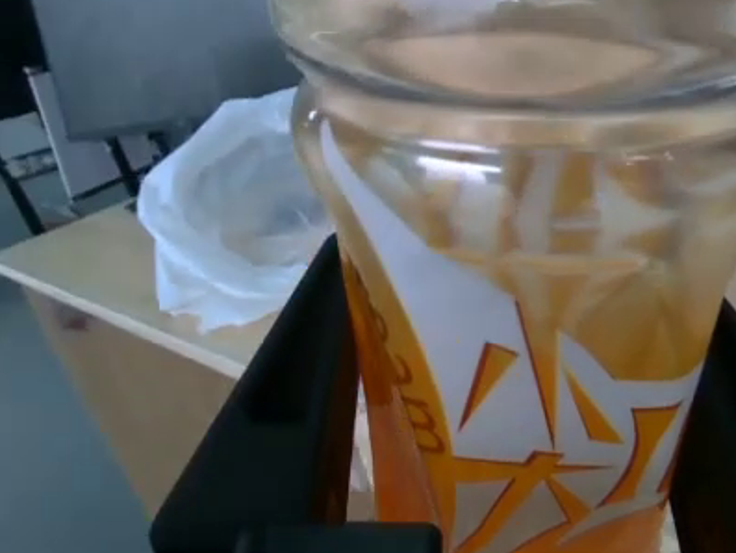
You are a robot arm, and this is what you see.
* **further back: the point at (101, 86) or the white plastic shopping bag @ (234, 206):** The point at (101, 86)
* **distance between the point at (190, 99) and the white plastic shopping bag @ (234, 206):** 368 mm
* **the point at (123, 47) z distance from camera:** 1029 mm
